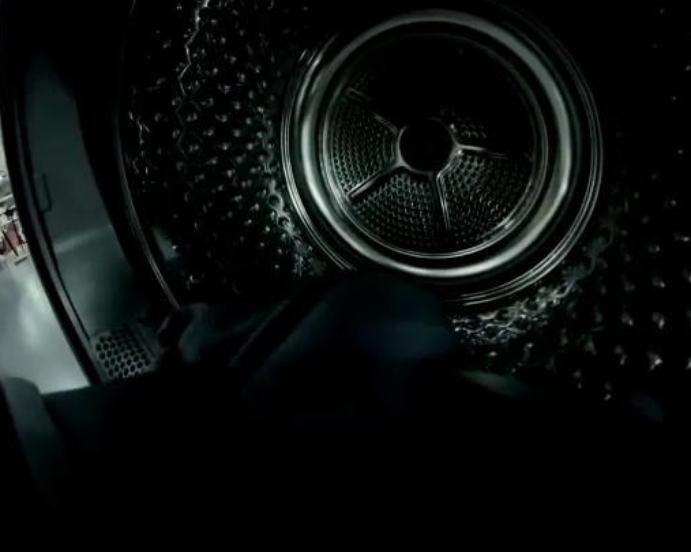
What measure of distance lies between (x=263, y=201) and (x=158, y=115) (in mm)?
241

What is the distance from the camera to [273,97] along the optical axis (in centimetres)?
30.0

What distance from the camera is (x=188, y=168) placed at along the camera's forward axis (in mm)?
229

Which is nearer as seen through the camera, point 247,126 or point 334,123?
point 247,126

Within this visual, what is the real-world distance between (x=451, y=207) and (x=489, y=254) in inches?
4.33

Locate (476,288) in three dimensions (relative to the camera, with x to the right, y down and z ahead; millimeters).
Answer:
(244, 24, 361)

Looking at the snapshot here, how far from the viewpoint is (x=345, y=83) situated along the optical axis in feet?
1.026

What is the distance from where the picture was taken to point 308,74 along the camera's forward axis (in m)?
0.290

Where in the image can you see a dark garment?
[341,342]

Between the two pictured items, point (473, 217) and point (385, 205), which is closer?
point (473, 217)

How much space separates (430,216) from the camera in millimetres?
377

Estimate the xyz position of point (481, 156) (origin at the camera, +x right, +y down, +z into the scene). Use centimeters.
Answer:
(23.6, -19.5, 29.0)

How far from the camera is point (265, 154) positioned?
1.169 ft

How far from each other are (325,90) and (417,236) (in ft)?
1.149

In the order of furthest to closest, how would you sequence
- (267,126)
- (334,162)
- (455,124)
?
1. (334,162)
2. (267,126)
3. (455,124)

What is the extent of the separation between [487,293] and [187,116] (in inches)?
22.63

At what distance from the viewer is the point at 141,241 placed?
5.87 inches

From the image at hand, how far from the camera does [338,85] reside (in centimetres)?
31.6
